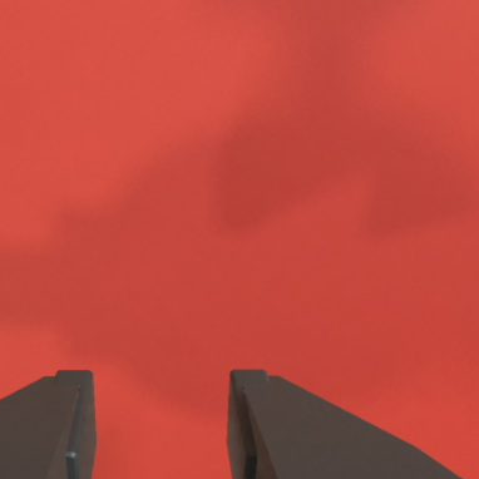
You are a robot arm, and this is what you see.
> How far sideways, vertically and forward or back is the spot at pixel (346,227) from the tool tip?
Right 45 millimeters, up 22 millimeters, forward 44 millimeters.
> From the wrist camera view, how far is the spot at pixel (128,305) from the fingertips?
48 millimeters.
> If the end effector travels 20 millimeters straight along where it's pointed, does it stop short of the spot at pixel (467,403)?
Yes.
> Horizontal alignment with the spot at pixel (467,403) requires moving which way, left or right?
Right.
